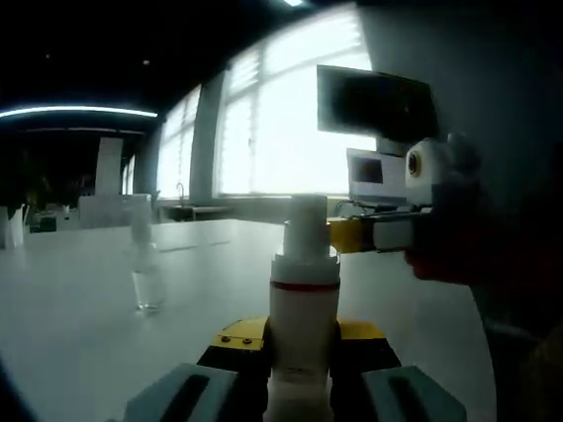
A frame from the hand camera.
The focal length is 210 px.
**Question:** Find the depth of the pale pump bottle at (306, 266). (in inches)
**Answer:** About 3.4in

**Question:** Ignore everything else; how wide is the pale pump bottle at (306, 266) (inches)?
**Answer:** About 1.2in

